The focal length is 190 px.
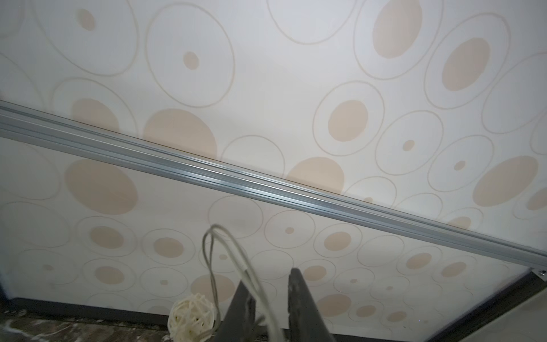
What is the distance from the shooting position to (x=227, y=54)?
0.761 ft

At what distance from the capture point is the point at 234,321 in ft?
0.207

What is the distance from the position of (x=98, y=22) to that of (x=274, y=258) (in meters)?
0.449

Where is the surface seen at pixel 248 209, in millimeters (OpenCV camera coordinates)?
(-43, 68, 356)

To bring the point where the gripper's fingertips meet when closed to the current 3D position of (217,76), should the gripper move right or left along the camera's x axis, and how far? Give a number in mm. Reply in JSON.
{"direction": "left", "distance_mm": 68}

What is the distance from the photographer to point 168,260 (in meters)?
0.408

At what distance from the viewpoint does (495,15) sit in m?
0.227

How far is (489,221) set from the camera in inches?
15.77

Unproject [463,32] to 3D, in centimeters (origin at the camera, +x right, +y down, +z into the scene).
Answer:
(23.7, -15.9, 23.4)

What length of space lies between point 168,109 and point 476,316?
0.938m

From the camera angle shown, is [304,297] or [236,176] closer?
[304,297]

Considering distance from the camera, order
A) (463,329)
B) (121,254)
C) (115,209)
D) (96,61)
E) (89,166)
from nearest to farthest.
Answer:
(96,61)
(89,166)
(115,209)
(121,254)
(463,329)

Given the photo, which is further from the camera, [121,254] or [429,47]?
[121,254]

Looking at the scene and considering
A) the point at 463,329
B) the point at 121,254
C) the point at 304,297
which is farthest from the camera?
the point at 463,329

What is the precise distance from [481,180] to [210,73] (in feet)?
1.612

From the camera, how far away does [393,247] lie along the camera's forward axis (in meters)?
0.429

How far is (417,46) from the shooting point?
0.238 m

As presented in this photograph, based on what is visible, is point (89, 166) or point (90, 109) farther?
point (89, 166)

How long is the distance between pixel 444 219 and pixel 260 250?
38.6 cm

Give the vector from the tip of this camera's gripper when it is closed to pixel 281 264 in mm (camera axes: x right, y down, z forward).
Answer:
(23, 152, 346)

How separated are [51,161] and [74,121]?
8.6cm

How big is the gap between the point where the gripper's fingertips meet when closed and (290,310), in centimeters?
1.6

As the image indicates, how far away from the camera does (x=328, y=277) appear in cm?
47.5

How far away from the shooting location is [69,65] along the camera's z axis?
228 millimetres

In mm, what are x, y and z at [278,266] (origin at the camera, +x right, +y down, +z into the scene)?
(17, 209, 445)

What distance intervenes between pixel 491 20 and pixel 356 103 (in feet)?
0.562

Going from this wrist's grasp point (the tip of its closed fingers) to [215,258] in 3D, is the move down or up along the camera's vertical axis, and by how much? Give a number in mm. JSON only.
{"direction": "down", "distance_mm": 128}
